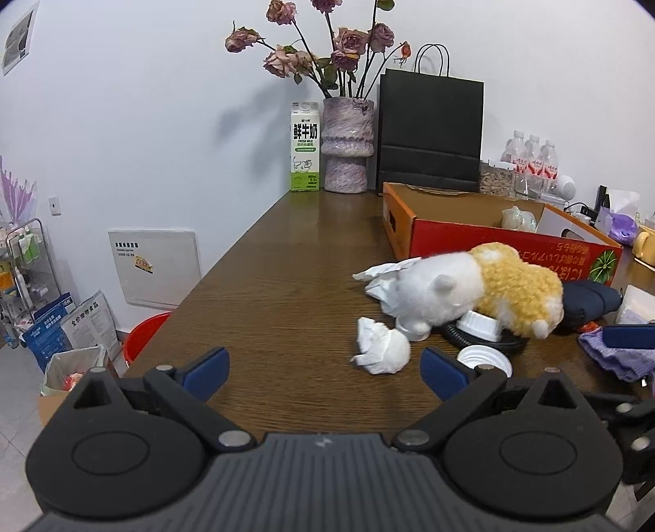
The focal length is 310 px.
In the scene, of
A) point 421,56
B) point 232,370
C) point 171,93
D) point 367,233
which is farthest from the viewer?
point 171,93

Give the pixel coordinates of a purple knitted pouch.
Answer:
[622,354]

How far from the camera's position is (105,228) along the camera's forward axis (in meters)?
1.000

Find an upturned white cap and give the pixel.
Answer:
(485, 360)

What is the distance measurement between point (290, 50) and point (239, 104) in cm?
28.0

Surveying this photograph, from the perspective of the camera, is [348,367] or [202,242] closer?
[348,367]

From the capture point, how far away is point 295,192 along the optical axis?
2.460 ft

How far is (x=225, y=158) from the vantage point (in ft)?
2.782

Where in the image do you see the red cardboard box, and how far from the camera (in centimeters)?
(450, 237), 28.7 centimeters

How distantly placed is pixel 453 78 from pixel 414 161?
248 mm

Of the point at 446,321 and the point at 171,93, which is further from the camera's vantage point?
the point at 171,93

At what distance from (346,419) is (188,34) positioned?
3.531 feet

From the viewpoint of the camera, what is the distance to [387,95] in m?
0.632

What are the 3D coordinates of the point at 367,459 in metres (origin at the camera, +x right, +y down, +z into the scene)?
(0.008, 0.037, 0.052)

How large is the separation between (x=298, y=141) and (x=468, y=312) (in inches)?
24.97

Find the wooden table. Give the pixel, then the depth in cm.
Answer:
[287,294], 30.0 cm

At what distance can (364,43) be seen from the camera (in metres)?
0.516

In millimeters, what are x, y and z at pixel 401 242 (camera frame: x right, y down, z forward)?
(86, -36, 336)

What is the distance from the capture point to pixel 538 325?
0.173 m

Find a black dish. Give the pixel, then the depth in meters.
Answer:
(483, 340), 0.209 meters

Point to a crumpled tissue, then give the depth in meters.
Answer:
(383, 348), 0.198 meters

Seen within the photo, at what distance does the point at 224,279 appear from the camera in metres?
0.323

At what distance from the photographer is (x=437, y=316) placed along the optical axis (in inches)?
8.38
